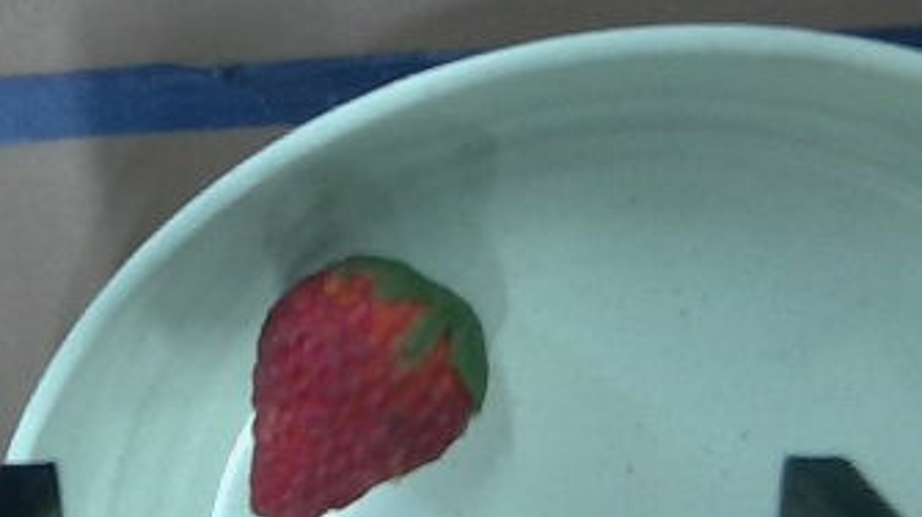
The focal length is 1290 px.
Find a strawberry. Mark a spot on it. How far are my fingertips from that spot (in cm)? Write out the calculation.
Where the fingertips would meet: at (420, 495), depth ~ 15.9 cm
Strawberry: at (370, 380), depth ~ 17.8 cm
Forward = object depth - fingertip depth = 17.8 - 15.9 = 1.9 cm
Right of the fingertips ~ -0.6 cm
Down from the fingertips ~ -1.1 cm
Straight-line distance = sqrt(forward**2 + right**2 + down**2) = sqrt(1.9**2 + (-0.6)**2 + (-1.1)**2) = 2.3 cm
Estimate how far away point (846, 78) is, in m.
0.157
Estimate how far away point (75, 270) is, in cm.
19.5
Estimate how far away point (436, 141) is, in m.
0.168
